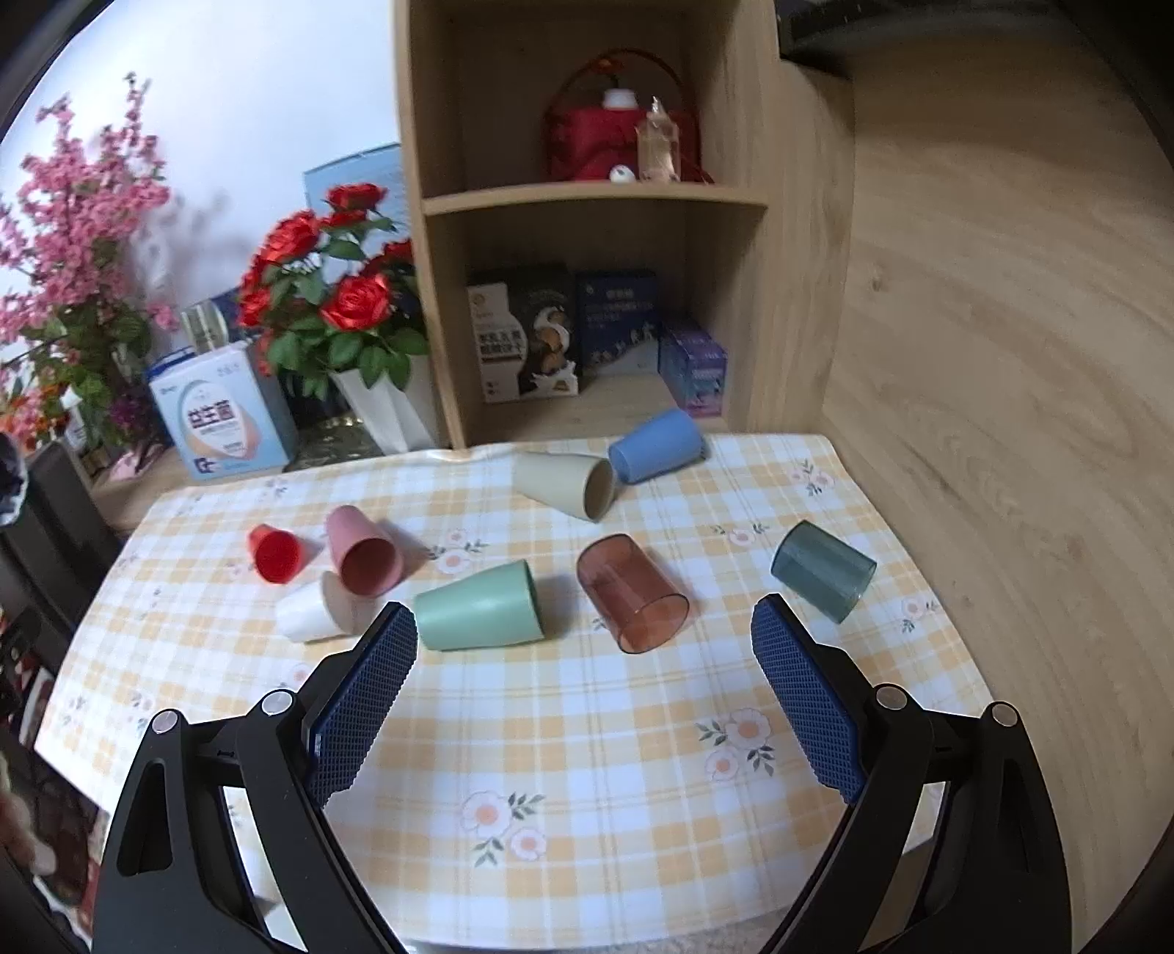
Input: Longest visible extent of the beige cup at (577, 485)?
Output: 118 millimeters.
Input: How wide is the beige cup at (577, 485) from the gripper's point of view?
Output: 61 millimeters.
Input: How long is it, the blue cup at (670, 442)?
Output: 118 millimeters.
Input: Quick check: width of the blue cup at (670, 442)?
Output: 66 millimeters.
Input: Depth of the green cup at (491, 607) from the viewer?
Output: 351 millimeters.
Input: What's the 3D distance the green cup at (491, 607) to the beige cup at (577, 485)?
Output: 172 millimeters.
